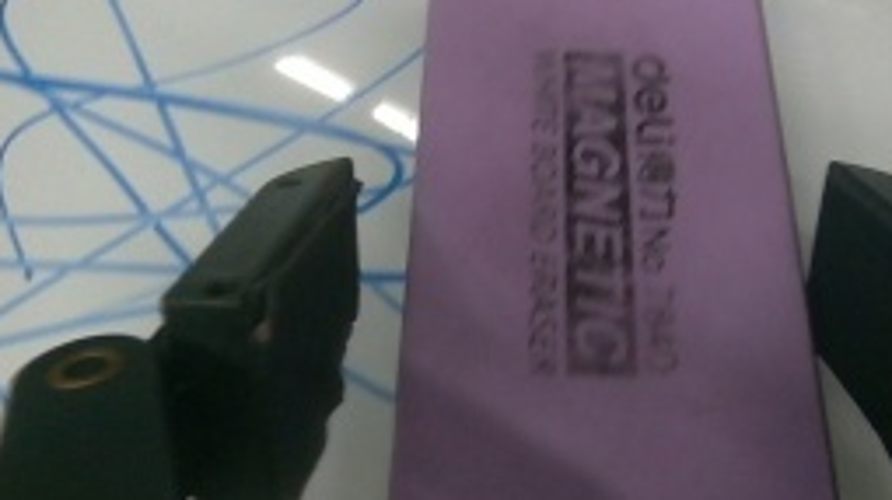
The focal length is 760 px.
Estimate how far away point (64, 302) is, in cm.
12.8
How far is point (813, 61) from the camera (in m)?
0.141
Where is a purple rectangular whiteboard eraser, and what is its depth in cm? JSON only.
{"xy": [610, 449], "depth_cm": 7.9}
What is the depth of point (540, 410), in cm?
8.1
